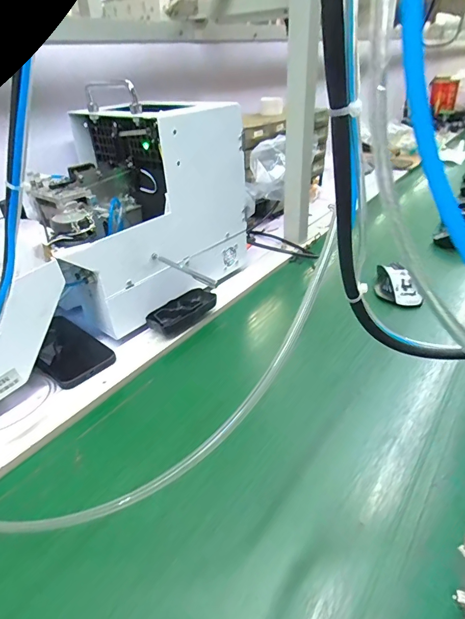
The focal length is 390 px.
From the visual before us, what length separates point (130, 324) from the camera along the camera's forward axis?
1.839ft

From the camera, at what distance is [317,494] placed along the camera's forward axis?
0.37 metres

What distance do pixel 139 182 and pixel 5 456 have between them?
0.40m

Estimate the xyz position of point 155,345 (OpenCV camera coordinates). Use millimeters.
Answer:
(-110, 52, 560)

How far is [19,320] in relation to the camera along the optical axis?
1.461 ft

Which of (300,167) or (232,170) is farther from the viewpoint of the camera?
(300,167)

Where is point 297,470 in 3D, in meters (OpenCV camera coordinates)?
(0.064, 0.159, 0.390)

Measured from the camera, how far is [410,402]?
46.6 centimetres

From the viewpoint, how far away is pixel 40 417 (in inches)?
17.54

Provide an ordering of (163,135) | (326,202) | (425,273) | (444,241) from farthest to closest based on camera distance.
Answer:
(326,202), (444,241), (425,273), (163,135)

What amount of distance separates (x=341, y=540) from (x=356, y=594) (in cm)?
4.0

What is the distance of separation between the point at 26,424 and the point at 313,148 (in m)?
0.67

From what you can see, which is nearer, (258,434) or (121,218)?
(258,434)

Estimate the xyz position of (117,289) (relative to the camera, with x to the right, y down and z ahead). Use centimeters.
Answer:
(-15.3, -2.7, 52.5)

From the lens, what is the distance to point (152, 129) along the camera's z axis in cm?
51.7

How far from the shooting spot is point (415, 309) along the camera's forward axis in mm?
616

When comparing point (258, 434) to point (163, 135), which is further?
point (163, 135)

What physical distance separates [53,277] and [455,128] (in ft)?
7.16

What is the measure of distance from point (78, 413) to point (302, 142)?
58.7 cm

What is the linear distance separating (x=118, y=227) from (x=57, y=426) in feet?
0.86

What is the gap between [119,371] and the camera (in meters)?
0.52

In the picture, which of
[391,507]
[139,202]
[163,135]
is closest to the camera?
[391,507]

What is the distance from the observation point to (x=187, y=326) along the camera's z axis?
57.9cm
